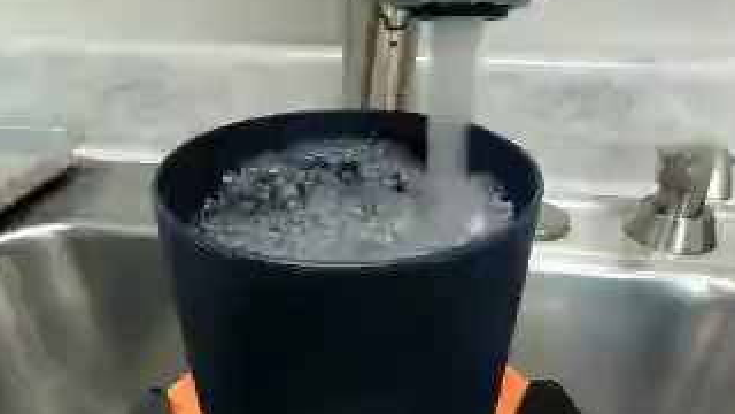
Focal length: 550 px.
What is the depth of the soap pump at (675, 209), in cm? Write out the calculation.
Real size: about 6.6 cm
Endpoints: (666, 251), (690, 146)
Size in the image = sqrt((690 - 666)^2 + (251 - 146)^2) = 108 px
Depth = focal length * real size / size in the image = 550 * 6.6 / 108 = 33.6 cm
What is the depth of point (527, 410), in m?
0.131
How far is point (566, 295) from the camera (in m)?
0.343
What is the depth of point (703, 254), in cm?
34.3
